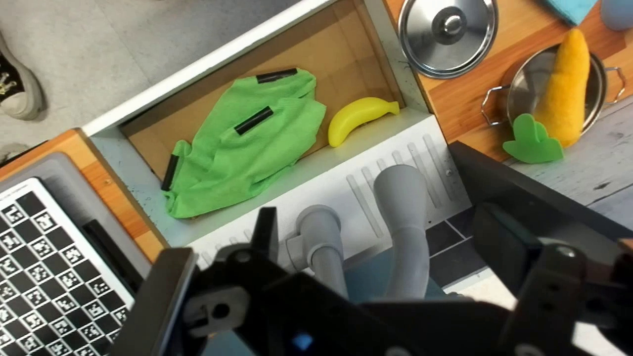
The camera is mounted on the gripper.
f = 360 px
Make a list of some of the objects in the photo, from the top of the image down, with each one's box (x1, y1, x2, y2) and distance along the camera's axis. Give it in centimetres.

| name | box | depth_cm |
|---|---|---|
| metal pot lid | [399, 0, 498, 79] | 35.6 |
| metal pot | [481, 44, 626, 134] | 35.3 |
| green cloth | [164, 69, 326, 218] | 46.8 |
| yellow toy banana | [328, 97, 400, 147] | 45.6 |
| black white calibration board | [0, 178, 133, 356] | 36.9 |
| gray plastic pipe | [297, 205, 348, 298] | 38.0 |

